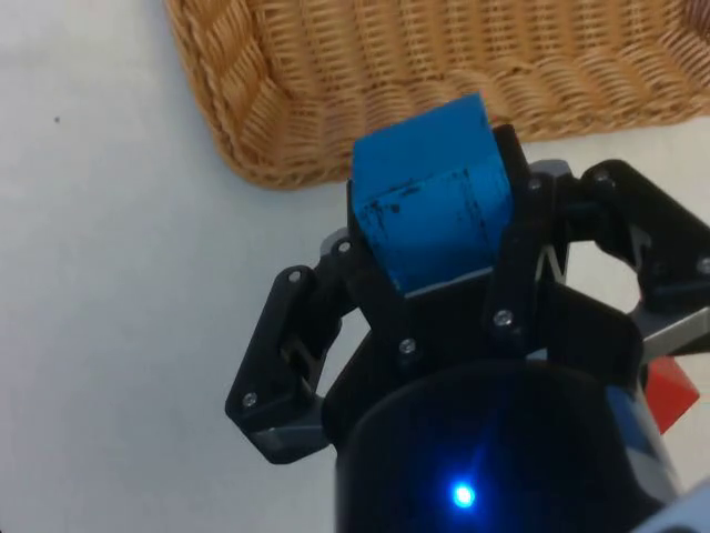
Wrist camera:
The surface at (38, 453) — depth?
53.8cm.
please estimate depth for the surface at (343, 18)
37.7cm.
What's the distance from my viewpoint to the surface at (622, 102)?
36.3cm.
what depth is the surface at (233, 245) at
45.6cm.
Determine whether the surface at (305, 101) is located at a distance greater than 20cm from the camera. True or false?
True.
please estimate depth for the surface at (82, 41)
39.5cm.
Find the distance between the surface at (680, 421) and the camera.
52.5cm.
